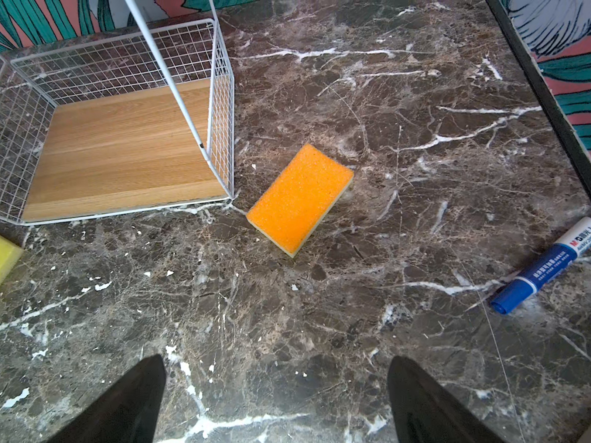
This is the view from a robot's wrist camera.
What's the camera's distance to the orange sponge at (300, 199)?
(a) 1.34 meters (b) 0.13 meters (c) 0.29 meters (d) 0.62 meters

(c)

Tell me the distance between the orange sponge at (300, 199) and the desk at (421, 114).
(a) 0.43 meters (b) 0.09 meters (c) 0.20 meters

(c)

Straight-line distance, the surface at (158, 309) to the surface at (389, 260)?
(a) 0.49 meters (b) 0.26 meters (c) 0.93 meters

(b)

What is the distance between the camera and the desk at (421, 114)?
(a) 0.34 meters (b) 2.96 meters (c) 1.45 meters (d) 0.71 meters

(a)

In this picture, how far from the camera is the surface at (14, 174)?
(a) 0.49 meters (b) 0.35 meters (c) 0.69 meters

(b)

Which one is closer up, the surface at (125, 211) or the surface at (386, 336)?
(a) the surface at (125, 211) (b) the surface at (386, 336)

(b)

